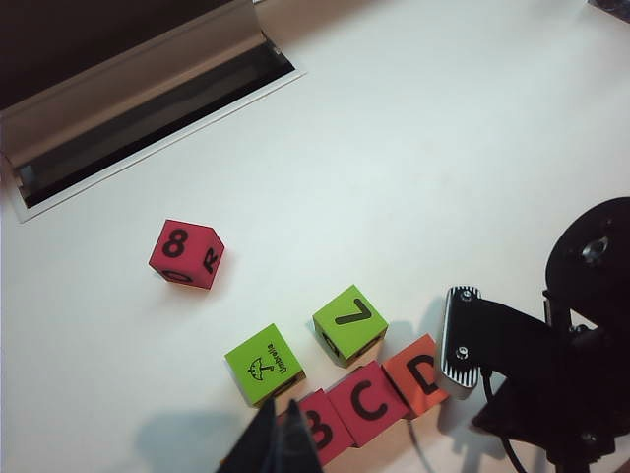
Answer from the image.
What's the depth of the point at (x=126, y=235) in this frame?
51.1 cm.

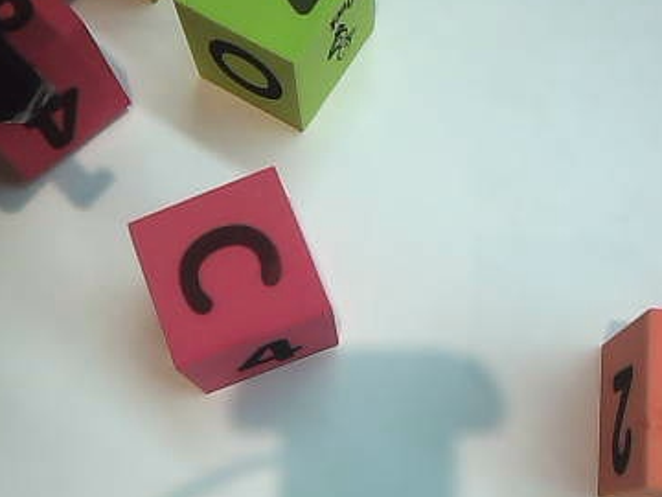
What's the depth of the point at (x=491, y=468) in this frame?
27.9 cm.

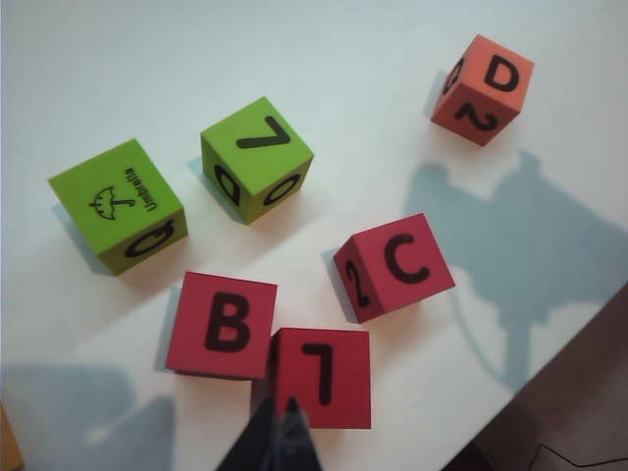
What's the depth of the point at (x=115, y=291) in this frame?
27.6 cm.

